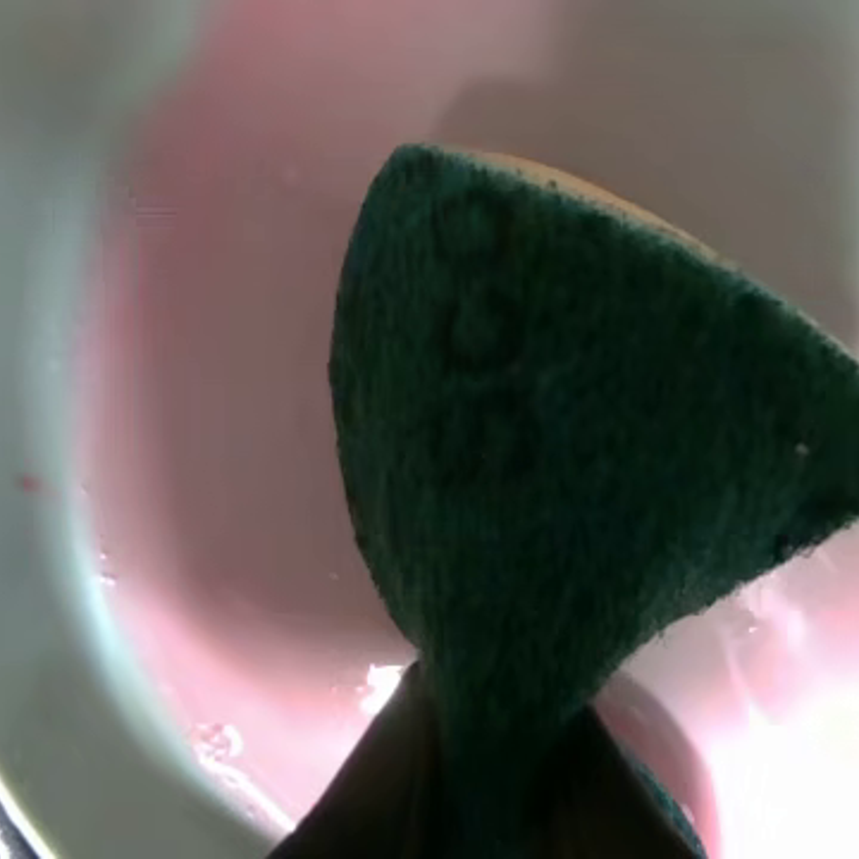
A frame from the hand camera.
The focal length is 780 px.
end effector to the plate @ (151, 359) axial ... 15 mm
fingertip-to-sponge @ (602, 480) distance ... 42 mm
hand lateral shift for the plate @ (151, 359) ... left 39 mm
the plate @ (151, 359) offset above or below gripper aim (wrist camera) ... up 40 mm
